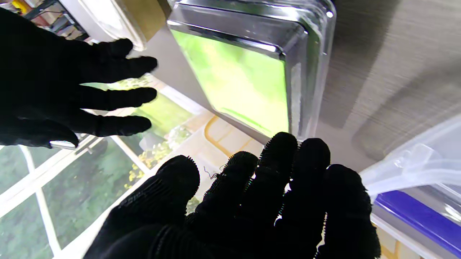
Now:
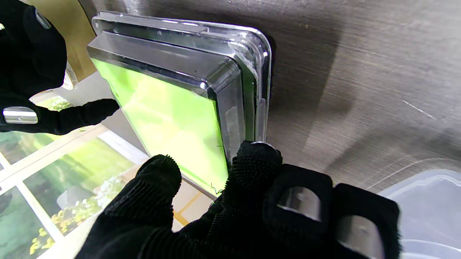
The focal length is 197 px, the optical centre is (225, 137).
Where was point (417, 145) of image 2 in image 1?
out of view
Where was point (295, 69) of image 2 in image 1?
[354, 12]
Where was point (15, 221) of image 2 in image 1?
[114, 159]
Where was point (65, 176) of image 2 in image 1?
hidden
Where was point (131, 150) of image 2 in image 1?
[189, 103]
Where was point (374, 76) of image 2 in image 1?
[435, 13]
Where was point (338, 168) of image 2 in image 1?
[391, 108]
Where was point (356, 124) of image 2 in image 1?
[413, 63]
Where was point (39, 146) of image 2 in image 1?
hidden
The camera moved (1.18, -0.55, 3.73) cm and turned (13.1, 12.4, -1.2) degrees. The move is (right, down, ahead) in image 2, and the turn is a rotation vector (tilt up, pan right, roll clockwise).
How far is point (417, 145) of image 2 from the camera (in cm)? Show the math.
Same point in image 1: out of view, so can't triangulate
Depth by eye ≈ 11.0 cm
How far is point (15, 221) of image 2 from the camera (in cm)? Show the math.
Same point in image 1: (114, 159)
Lens distortion: too large to triangulate
Depth by eye ≈ 32.9 cm
